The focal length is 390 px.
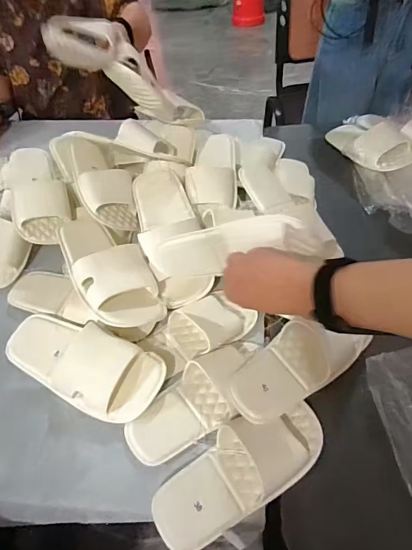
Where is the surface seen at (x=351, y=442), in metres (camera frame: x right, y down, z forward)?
(0.199, 0.229, 0.527)

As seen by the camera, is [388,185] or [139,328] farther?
[388,185]

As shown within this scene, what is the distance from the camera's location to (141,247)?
0.65m

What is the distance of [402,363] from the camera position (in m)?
0.54

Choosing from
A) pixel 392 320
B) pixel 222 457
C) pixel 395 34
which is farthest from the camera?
pixel 395 34

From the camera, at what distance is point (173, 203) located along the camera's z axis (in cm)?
71.6

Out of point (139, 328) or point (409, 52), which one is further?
point (409, 52)

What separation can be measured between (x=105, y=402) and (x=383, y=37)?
1.17 m

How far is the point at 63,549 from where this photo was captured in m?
1.00

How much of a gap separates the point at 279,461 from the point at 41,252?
59.8 cm

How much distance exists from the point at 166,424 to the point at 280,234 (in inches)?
11.56

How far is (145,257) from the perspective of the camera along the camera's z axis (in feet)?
2.11

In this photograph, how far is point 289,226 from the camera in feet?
1.60

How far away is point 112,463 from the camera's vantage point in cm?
51.8

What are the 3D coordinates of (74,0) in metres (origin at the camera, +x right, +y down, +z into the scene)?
(-0.363, -0.757, 1.065)

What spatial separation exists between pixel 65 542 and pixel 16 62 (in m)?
1.36

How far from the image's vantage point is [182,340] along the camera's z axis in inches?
24.34

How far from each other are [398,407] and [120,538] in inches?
34.71

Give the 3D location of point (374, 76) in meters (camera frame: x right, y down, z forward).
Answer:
(0.499, -0.588, 1.143)

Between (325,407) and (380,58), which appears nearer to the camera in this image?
(325,407)

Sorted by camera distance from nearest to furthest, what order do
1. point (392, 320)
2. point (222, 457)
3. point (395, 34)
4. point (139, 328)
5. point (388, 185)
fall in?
point (392, 320) → point (222, 457) → point (139, 328) → point (388, 185) → point (395, 34)

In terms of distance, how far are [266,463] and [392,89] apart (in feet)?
3.82

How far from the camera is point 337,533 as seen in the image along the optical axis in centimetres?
45.8
